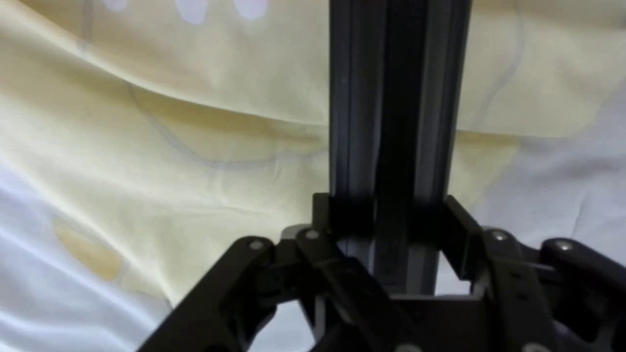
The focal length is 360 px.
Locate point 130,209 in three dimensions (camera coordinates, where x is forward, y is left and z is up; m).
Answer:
(0.199, 0.103, -0.018)

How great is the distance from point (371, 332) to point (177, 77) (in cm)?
15.1

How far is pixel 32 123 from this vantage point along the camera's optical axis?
0.565ft

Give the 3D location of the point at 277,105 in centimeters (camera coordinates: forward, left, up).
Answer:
(18.4, 2.0, 3.7)

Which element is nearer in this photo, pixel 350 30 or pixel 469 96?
pixel 350 30

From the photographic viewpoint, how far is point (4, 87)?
0.166 m

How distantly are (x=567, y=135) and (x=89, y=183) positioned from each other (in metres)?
0.260

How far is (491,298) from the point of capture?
0.089 metres

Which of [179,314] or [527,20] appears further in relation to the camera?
[527,20]

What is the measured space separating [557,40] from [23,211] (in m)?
0.305

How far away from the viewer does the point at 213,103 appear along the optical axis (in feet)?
0.589

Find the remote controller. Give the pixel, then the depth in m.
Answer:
(398, 98), 0.125 m

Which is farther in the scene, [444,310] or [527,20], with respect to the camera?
[527,20]

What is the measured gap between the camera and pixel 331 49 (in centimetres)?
12.7

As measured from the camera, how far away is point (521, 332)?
0.239ft

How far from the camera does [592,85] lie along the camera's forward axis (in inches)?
7.35

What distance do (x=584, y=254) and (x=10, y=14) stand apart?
0.795ft

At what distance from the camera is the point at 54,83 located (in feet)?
0.558
